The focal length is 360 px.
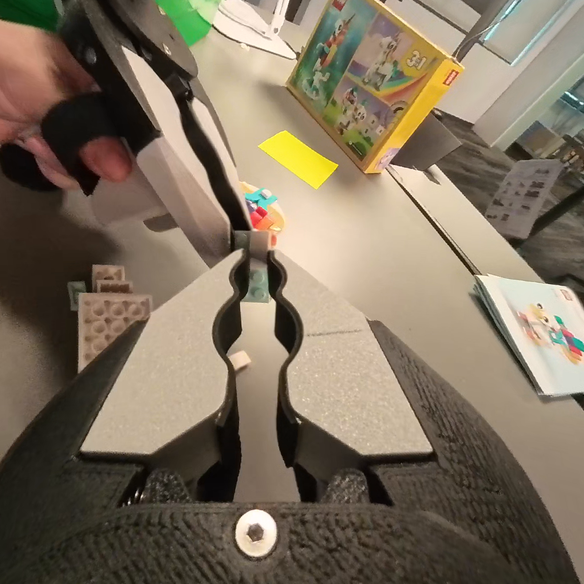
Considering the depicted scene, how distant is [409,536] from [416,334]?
0.27m

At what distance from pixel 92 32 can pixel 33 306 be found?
121mm

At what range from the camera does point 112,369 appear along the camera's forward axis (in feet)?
0.26

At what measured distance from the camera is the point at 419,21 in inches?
131.83

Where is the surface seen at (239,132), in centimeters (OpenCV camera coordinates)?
(-5.8, -17.1, 37.2)

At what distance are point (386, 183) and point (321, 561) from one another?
481mm

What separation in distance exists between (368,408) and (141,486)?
45 millimetres

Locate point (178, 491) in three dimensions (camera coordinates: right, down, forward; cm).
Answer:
(-1.9, 3.2, 5.7)

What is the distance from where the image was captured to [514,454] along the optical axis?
0.909 ft

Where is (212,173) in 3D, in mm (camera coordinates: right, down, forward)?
(-41, -60, 176)

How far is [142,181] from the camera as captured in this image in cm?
15.1

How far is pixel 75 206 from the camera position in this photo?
209mm

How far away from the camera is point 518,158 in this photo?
16.827 feet

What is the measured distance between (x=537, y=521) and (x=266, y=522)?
4.2cm

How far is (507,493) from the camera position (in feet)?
0.21

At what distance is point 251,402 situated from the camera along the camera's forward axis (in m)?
0.19

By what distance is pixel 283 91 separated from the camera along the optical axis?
1.670 feet
